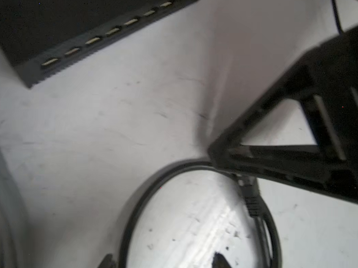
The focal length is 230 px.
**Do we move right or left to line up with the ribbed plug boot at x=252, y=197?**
For the ribbed plug boot at x=252, y=197, it's right.

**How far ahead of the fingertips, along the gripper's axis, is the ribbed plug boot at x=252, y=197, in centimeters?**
Close to 6.0cm.

